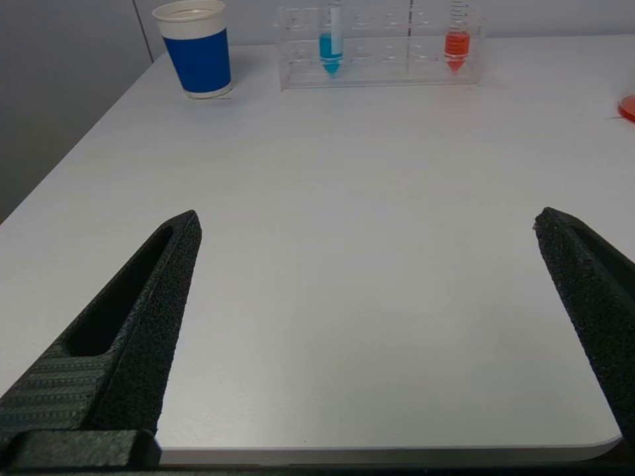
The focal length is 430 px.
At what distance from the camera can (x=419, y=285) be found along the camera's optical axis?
0.903ft

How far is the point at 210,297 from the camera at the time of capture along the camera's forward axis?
281 mm

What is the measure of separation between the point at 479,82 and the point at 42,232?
48.2cm

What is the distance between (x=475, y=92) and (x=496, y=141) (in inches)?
4.55

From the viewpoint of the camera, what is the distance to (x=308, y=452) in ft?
0.673

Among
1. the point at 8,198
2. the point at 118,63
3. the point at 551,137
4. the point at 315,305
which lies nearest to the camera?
the point at 315,305

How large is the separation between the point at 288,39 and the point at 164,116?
0.583ft

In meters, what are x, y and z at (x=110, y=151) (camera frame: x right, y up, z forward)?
(-0.205, 0.086, 0.432)

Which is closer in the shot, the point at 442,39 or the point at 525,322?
the point at 525,322

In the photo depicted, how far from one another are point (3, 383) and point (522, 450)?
0.909 ft

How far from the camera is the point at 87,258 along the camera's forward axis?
1.040 ft

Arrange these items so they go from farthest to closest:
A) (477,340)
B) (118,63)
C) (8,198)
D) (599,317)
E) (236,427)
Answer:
(8,198) > (118,63) > (477,340) > (236,427) > (599,317)

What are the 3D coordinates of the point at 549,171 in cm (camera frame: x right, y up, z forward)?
(20.2, 5.8, 36.0)

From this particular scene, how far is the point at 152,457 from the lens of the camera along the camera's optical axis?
65mm

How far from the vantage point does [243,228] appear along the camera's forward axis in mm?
331

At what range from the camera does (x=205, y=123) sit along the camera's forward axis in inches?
18.33

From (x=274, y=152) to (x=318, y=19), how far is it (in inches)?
9.12

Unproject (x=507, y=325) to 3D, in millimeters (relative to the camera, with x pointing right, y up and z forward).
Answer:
(112, -52, 246)

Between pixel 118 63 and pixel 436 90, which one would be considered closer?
pixel 436 90

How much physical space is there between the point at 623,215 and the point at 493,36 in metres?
0.427

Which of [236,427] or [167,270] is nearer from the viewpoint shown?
[167,270]

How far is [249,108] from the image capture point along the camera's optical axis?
0.488m

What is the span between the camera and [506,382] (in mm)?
221
